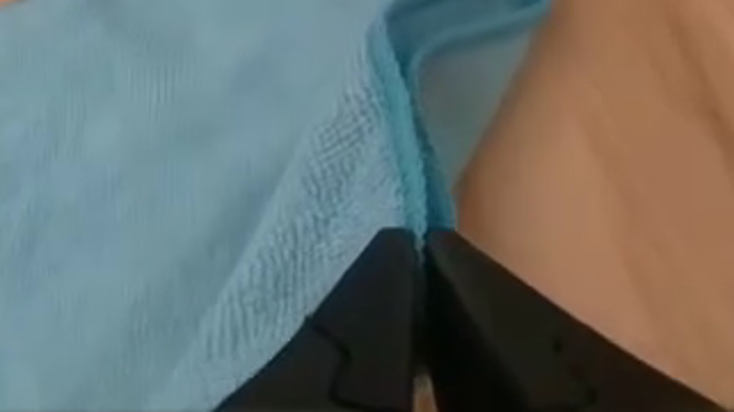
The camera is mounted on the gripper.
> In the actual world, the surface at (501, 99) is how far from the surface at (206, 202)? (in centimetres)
approx. 7.5 centimetres
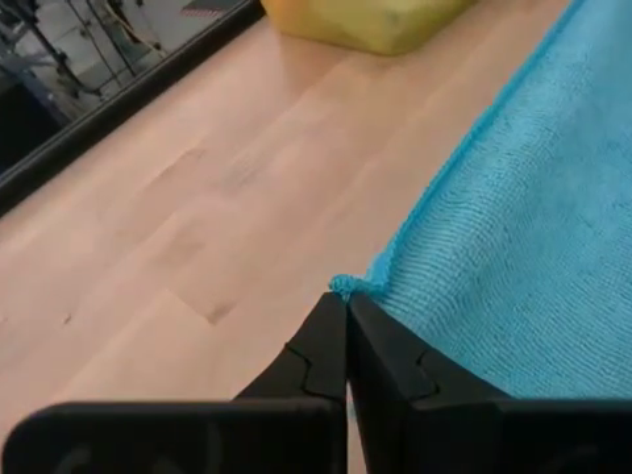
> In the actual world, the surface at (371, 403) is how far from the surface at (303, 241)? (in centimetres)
approx. 15.2 centimetres
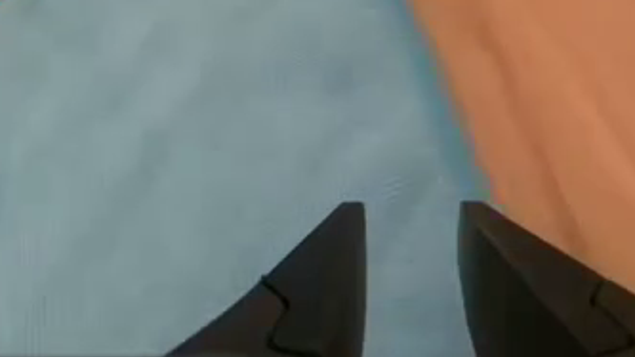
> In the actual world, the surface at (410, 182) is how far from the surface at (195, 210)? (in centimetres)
approx. 6.4 centimetres
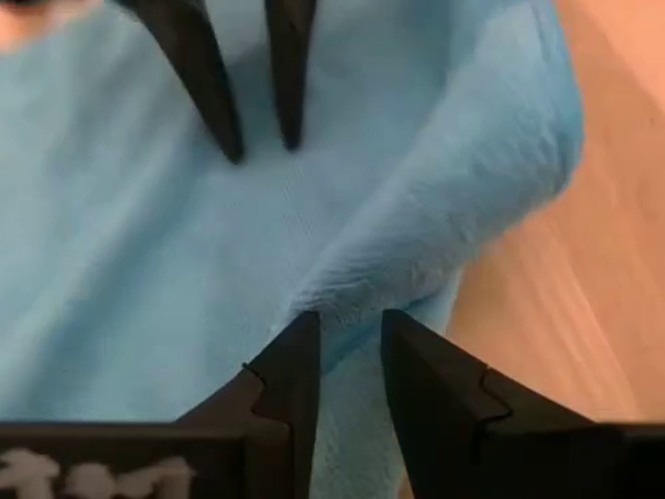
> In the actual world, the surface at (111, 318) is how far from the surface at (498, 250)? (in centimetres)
approx. 12.3 centimetres
